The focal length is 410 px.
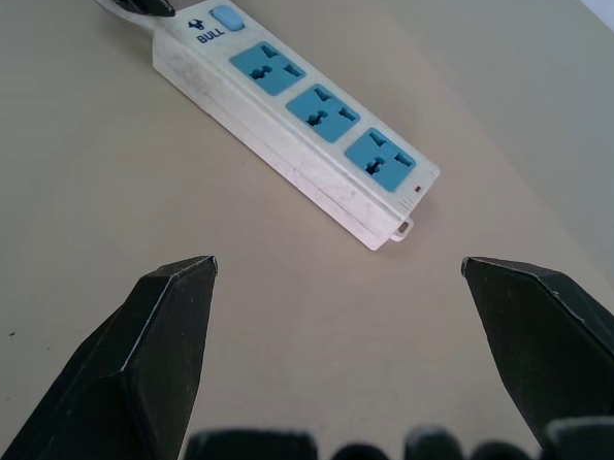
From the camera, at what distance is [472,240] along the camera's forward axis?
0.273 metres

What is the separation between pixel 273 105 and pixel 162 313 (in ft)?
0.571

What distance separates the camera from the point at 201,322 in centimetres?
9.4

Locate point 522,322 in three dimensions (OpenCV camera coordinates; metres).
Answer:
(0.042, 0.018, 0.079)

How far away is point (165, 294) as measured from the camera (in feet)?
0.238

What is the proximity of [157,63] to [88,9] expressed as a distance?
6.7 cm

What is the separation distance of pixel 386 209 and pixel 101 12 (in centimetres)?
22.3

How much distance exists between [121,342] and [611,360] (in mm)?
74

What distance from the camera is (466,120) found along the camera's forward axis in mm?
340

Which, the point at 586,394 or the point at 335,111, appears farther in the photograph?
the point at 335,111

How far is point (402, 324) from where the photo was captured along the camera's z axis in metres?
0.224

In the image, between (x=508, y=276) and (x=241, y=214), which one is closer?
(x=508, y=276)

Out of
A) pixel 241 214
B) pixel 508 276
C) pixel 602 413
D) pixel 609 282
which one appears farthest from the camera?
pixel 609 282

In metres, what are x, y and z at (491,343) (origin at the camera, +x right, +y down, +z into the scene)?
(0.042, 0.026, 0.092)

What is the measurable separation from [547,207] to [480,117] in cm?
9.5

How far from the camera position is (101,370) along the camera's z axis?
0.059 metres

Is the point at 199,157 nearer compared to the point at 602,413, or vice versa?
the point at 602,413

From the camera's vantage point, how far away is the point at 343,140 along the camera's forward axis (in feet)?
0.751

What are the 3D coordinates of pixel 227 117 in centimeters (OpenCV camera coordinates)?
(-4.7, -6.6, 23.8)

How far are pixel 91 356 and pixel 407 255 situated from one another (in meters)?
0.212

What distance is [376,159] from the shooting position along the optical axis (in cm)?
23.4

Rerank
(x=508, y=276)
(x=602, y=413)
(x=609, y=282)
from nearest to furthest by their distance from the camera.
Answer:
(x=602, y=413) → (x=508, y=276) → (x=609, y=282)

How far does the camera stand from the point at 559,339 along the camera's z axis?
0.069m
